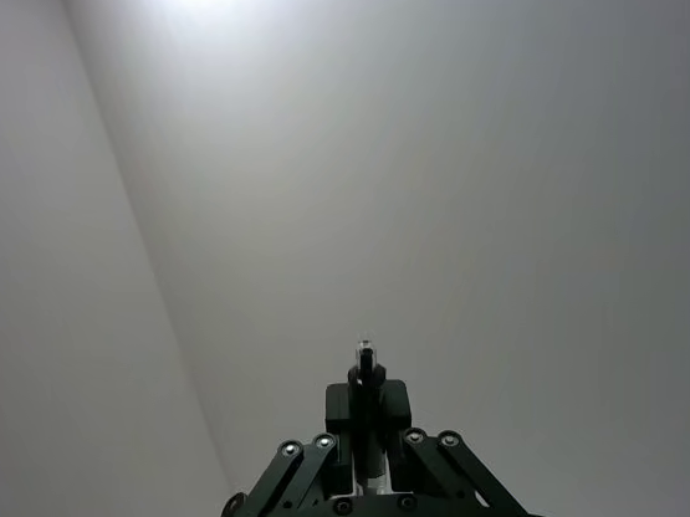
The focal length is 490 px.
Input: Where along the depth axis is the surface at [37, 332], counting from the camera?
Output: Roughly 661mm.
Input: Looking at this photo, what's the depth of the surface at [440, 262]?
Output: Roughly 551mm.
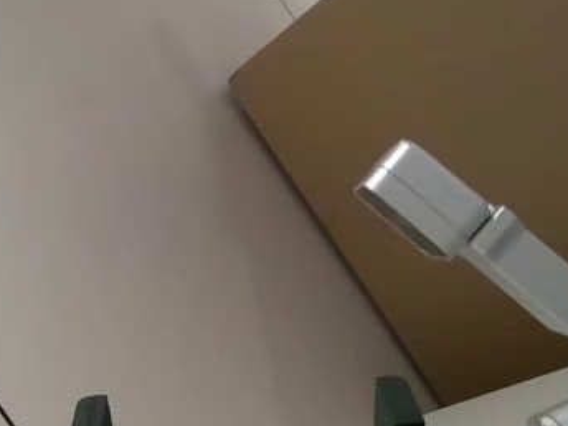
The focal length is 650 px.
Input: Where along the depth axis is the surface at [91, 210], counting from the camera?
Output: Roughly 658mm.
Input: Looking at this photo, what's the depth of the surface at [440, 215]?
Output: Roughly 239mm.
